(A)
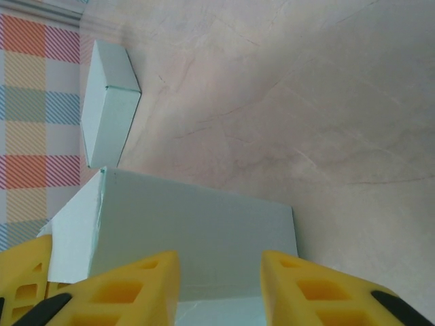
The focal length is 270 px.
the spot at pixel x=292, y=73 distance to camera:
5.8 inches
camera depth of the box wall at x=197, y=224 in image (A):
4.4 inches
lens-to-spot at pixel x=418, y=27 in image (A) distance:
3.9 inches
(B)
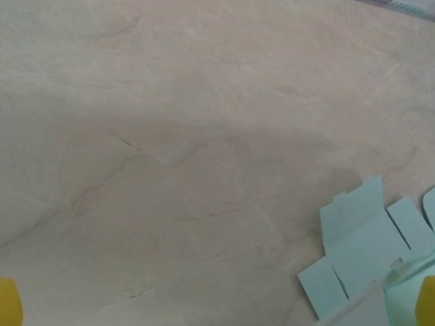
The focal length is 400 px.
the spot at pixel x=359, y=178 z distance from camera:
16.0 inches
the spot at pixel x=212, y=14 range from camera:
16.7 inches
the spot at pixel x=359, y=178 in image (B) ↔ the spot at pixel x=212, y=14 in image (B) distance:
9.1 inches
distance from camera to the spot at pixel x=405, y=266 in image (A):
4.1 inches
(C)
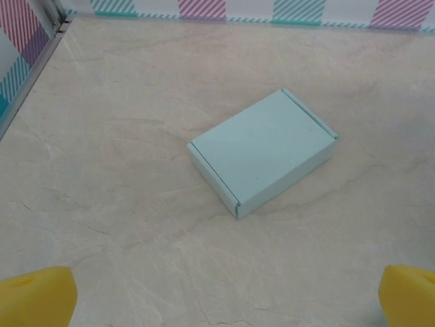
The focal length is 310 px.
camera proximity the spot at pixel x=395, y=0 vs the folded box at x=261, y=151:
the folded box at x=261, y=151
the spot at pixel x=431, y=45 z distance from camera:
19.4 inches
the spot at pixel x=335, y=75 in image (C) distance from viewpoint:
18.5 inches
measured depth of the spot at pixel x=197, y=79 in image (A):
8.9 inches
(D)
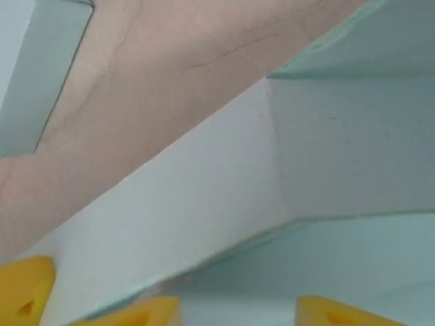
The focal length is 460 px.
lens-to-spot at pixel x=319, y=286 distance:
8.4 inches
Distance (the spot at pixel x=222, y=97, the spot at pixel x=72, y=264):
5.0 inches
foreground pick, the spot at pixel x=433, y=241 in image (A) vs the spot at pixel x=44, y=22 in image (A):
the spot at pixel x=433, y=241 in image (A)
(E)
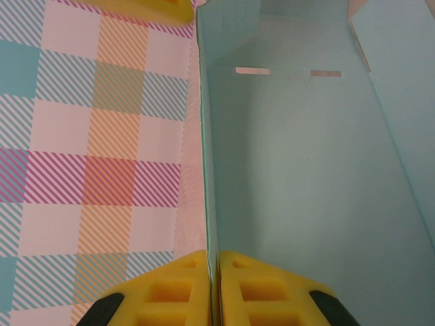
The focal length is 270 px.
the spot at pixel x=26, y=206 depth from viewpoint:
17.3 inches
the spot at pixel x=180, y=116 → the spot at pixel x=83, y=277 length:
13.7 inches
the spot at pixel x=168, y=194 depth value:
21.0 inches
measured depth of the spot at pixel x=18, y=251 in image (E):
17.1 inches
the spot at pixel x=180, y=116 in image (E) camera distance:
21.5 inches
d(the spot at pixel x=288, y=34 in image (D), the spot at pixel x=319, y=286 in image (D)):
4.7 inches
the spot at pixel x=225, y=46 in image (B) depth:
16.1 inches
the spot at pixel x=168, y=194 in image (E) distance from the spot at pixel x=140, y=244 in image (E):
4.3 inches
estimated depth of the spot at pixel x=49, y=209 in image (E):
17.8 inches
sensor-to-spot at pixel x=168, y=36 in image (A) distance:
10.6 inches
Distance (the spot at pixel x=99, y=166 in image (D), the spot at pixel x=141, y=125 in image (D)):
2.3 inches
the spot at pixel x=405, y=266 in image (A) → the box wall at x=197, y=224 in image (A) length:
3.3 inches
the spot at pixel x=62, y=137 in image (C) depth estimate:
17.1 inches
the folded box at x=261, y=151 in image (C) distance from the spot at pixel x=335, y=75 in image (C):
8.3 inches
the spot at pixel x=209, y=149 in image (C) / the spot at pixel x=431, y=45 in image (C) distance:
16.8 inches
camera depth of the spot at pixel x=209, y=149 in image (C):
14.2 inches
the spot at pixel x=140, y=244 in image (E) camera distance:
20.1 inches
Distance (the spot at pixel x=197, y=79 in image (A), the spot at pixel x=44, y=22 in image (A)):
28.1 inches
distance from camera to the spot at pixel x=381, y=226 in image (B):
15.2 inches
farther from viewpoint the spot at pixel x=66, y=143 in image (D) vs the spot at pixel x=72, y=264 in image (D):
the spot at pixel x=66, y=143 in image (D)
